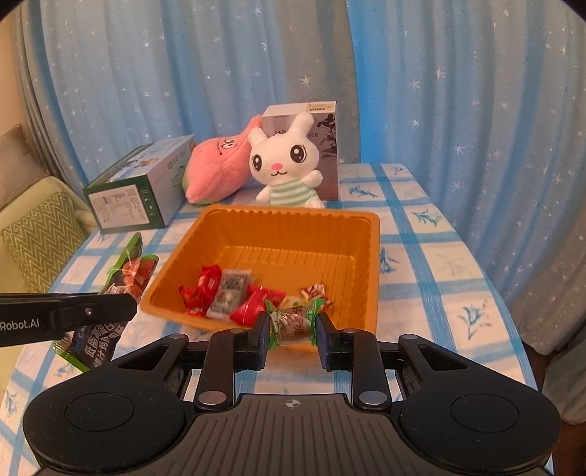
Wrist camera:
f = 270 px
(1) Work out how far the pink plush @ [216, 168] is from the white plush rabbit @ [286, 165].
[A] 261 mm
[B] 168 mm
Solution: B
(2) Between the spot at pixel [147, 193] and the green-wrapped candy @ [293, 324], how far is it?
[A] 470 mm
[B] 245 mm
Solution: A
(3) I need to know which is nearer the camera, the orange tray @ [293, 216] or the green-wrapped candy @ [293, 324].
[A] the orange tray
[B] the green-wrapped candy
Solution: B
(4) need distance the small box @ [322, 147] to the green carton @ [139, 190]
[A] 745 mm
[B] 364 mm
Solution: B
